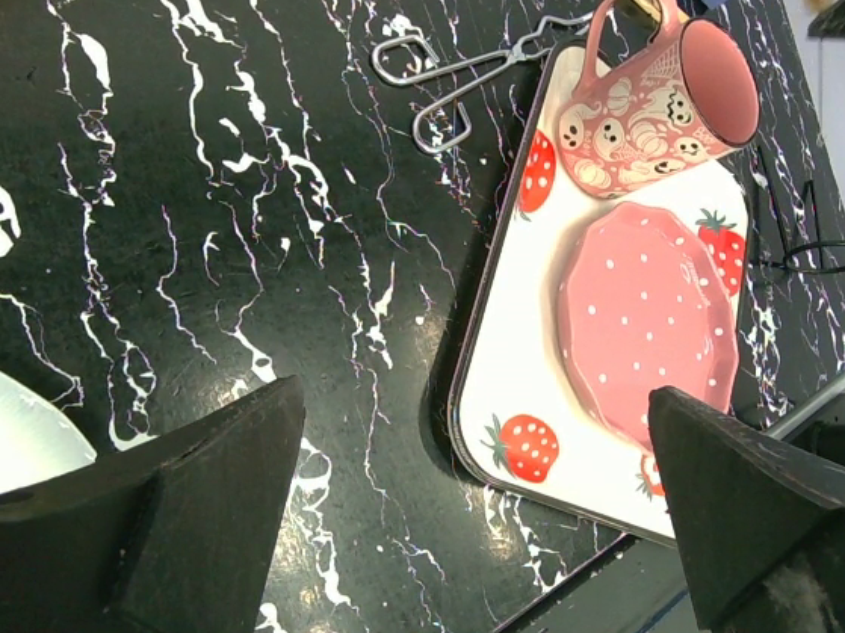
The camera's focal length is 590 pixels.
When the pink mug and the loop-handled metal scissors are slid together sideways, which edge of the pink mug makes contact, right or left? Left
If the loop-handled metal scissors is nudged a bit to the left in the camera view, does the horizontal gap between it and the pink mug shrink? No
